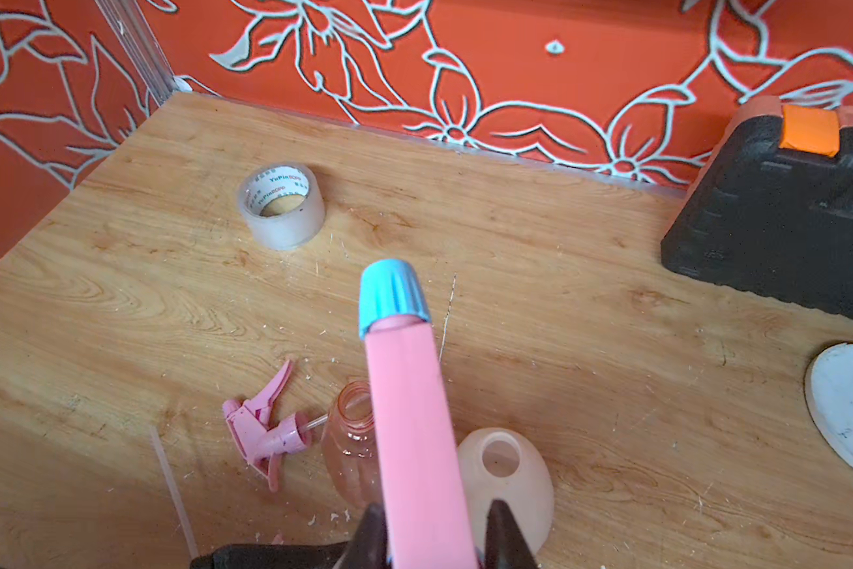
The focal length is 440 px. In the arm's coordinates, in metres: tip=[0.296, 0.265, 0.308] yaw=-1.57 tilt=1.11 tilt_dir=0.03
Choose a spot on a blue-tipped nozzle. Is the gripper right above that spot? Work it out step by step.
Blue-tipped nozzle: pixel (413, 409)
Going straight down, the gripper lands at: (442, 526)
Offset right in the image ≈ -0.005 m
Offset up in the image ≈ 0.017 m
Image right, in the arm's axes = (cos(yaw), sin(yaw)) = (cos(-1.57), sin(-1.57)) = (0.001, -1.000)
Image up, in the arm's axes = (-sin(yaw), cos(yaw)) = (1.000, 0.001)
Move = offset right * image right + offset up * image up = -0.005 * (0.001, -1.000) + 0.017 * (1.000, 0.001) = (0.017, 0.005) m
Goal = tip + move = (0.296, 0.265) + (0.017, 0.005) = (0.313, 0.270) m
Length of the move = sqrt(0.017^2 + 0.005^2) = 0.018 m
Lined up (within 0.02 m)? 0.018 < 0.02, so yes
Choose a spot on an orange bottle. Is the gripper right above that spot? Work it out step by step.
Orange bottle: pixel (352, 437)
Going straight down, the gripper lands at: (442, 526)
Offset right in the image ≈ -0.068 m
Offset up in the image ≈ 0.078 m
Image right, in the arm's axes = (cos(yaw), sin(yaw)) = (cos(-1.57), sin(-1.57)) = (0.001, -1.000)
Image up, in the arm's axes = (-sin(yaw), cos(yaw)) = (1.000, 0.001)
Move = offset right * image right + offset up * image up = -0.068 * (0.001, -1.000) + 0.078 * (1.000, 0.001) = (0.078, 0.068) m
Goal = tip + move = (0.296, 0.265) + (0.078, 0.068) = (0.374, 0.333) m
Length of the move = sqrt(0.078^2 + 0.068^2) = 0.103 m
Lined up (within 0.02 m)? 0.103 >= 0.02, so no
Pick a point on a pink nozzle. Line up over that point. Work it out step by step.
Pink nozzle: pixel (264, 430)
Going straight down, the gripper lands at: (442, 526)
Offset right in the image ≈ -0.171 m
Offset up in the image ≈ 0.113 m
Image right, in the arm's axes = (cos(yaw), sin(yaw)) = (cos(-1.57), sin(-1.57)) = (0.001, -1.000)
Image up, in the arm's axes = (-sin(yaw), cos(yaw)) = (1.000, 0.001)
Move = offset right * image right + offset up * image up = -0.171 * (0.001, -1.000) + 0.113 * (1.000, 0.001) = (0.113, 0.171) m
Goal = tip + move = (0.296, 0.265) + (0.113, 0.171) = (0.409, 0.436) m
Length of the move = sqrt(0.113^2 + 0.171^2) = 0.205 m
Lined up to begin with (within 0.02 m)? 0.205 >= 0.02, so no
